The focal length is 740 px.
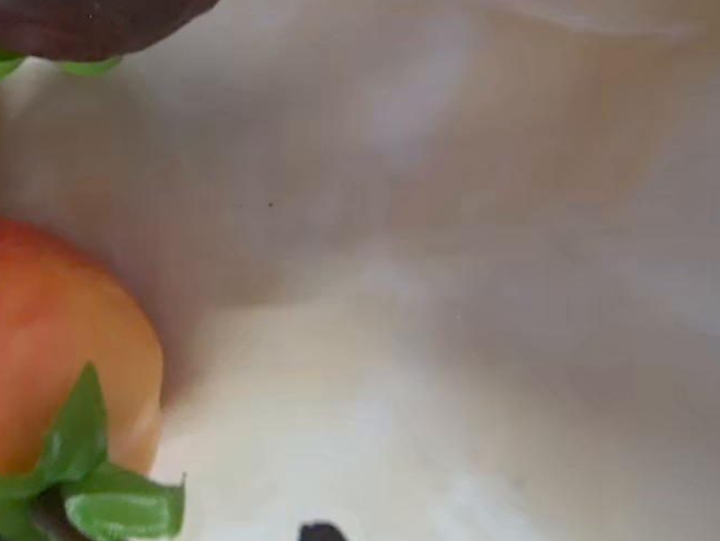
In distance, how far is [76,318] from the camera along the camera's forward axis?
0.343 feet

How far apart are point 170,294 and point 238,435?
1.05 inches

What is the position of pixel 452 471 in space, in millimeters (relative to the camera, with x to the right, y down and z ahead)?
(12, 28, 128)

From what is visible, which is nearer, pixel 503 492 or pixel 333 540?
pixel 333 540

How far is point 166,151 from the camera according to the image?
132mm

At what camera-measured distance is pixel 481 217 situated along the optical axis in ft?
0.39

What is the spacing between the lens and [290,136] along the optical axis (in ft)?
0.41

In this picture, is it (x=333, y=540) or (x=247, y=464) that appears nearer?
(x=333, y=540)

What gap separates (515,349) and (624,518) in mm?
25

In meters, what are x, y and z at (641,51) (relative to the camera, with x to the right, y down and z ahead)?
(0.036, -0.028, 0.110)

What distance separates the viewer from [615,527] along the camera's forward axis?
0.403ft

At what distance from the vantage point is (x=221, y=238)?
13.2cm

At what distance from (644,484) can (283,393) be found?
53 mm

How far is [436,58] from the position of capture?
0.12 metres

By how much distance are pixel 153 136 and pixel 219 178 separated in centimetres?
1.6

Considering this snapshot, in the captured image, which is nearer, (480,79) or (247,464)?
(480,79)

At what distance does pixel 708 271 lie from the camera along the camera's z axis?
4.45 inches

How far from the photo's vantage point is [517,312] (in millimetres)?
121

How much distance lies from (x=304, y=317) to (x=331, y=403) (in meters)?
0.01

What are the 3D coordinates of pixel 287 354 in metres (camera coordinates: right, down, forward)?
(-0.014, 0.013, 0.133)

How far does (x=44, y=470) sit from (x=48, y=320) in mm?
19
